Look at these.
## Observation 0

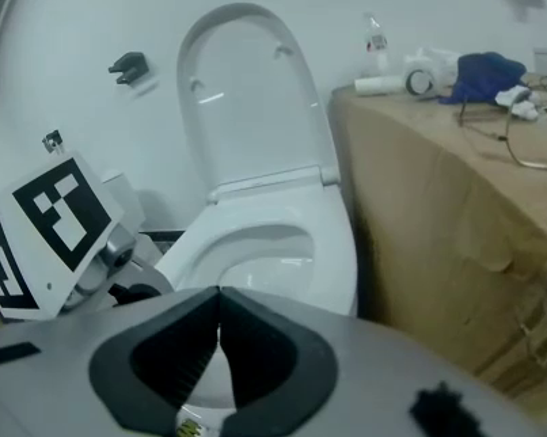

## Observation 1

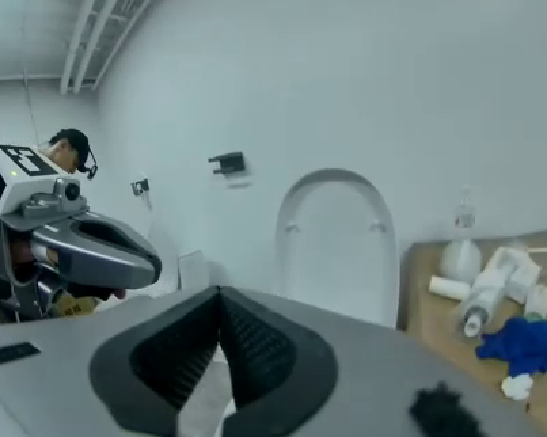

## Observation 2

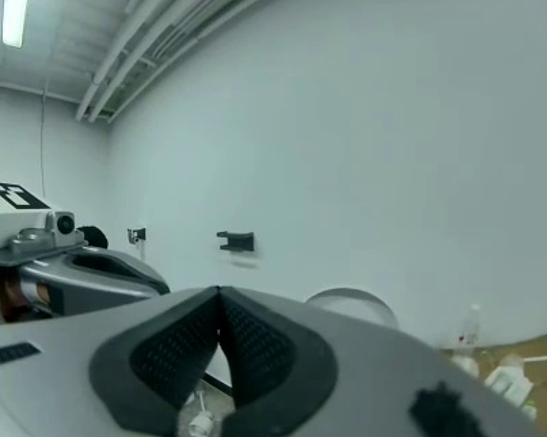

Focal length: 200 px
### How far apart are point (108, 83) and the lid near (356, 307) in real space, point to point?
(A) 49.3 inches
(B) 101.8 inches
B

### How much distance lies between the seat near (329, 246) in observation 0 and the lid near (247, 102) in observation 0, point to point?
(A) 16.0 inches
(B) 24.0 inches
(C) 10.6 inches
A

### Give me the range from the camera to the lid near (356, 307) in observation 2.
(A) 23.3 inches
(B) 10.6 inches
A

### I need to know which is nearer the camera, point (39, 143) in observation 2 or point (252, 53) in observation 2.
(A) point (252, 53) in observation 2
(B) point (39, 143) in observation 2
A

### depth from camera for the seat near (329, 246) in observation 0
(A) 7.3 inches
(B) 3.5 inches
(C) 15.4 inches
C

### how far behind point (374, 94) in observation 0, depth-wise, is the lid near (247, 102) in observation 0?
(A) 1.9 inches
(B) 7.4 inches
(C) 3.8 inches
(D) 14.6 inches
C

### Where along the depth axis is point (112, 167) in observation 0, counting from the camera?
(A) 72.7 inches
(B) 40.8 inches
B

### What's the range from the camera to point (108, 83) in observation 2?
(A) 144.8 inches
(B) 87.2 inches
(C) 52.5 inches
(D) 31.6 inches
C

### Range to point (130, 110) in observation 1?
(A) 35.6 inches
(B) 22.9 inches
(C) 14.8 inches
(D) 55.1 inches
D

